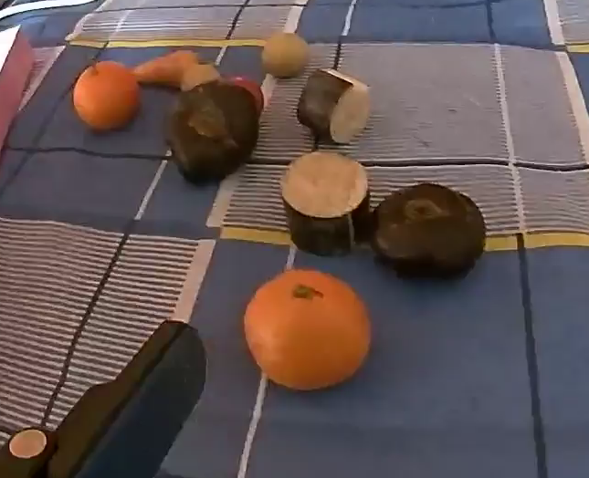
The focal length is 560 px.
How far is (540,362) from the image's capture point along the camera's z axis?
17.5cm

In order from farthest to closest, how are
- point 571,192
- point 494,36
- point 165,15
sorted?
point 165,15 > point 494,36 > point 571,192

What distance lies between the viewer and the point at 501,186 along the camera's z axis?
0.23 m

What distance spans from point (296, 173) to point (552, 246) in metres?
0.11

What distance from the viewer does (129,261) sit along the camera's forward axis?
238 mm

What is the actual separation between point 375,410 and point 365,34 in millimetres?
236

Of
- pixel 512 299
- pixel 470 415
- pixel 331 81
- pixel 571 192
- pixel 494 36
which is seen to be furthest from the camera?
pixel 494 36

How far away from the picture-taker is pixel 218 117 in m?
0.25

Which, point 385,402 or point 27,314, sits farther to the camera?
point 27,314

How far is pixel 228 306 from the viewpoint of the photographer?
215 millimetres

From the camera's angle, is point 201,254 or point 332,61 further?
point 332,61

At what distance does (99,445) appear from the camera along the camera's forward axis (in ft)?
0.26

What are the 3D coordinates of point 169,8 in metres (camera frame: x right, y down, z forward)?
(-0.100, -0.165, 0.387)

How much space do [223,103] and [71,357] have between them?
0.13 meters

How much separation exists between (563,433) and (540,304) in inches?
2.08

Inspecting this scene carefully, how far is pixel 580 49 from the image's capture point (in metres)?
0.29

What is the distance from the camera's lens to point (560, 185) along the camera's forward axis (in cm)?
22.5

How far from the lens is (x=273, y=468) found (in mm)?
168

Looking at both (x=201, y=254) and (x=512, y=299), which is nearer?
(x=512, y=299)

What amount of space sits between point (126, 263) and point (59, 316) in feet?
0.12

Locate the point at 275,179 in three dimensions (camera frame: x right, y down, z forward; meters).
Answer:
(-0.009, -0.027, 0.259)

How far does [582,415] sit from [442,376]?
0.05 meters

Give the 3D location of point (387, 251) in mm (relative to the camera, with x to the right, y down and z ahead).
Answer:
(33, 5, 200)
